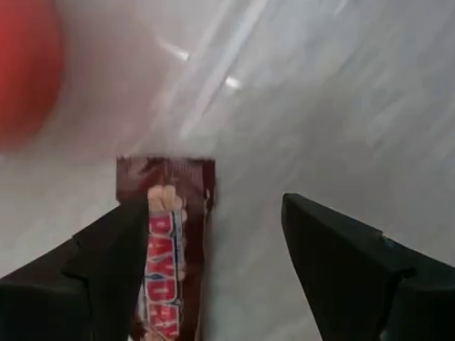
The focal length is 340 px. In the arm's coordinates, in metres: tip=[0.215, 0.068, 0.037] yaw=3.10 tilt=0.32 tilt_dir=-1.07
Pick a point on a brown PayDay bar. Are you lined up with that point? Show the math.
Brown PayDay bar: pixel (174, 179)
Where the gripper would land: (224, 190)
Error right in the image ~ -0.022 m
Error up in the image ~ 0.006 m
Image right, in the arm's axes = (cos(yaw), sin(yaw)) = (cos(3.10), sin(3.10)) = (-0.999, 0.042)
Image up, in the arm's axes = (-sin(yaw), cos(yaw)) = (-0.042, -0.999)
Move = error right * image right + error up * image up = -0.022 * (-0.999, 0.042) + 0.006 * (-0.042, -0.999) = (0.022, -0.007) m
New position = tip + move = (0.215, 0.068) + (0.022, -0.007) = (0.237, 0.061) m
Length of the move = sqrt(0.022**2 + (-0.007)**2) = 0.023 m
Lined up (within 0.02 m)? 0.023 >= 0.02, so no
